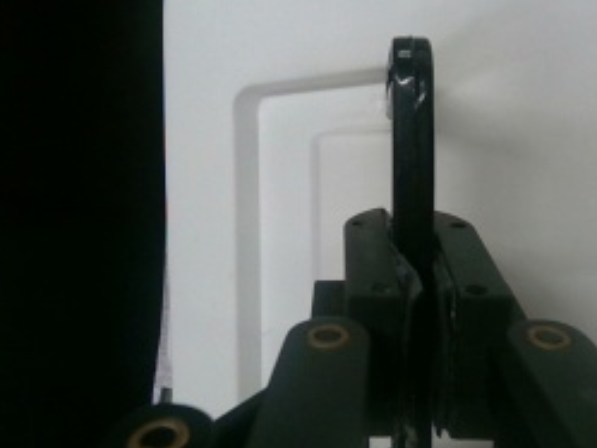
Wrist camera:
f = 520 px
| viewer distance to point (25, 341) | 104 cm. |
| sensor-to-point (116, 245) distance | 105 cm. |
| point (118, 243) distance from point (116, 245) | 1 cm. |
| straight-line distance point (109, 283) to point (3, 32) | 48 cm. |
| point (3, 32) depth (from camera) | 94 cm. |
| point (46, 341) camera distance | 105 cm. |
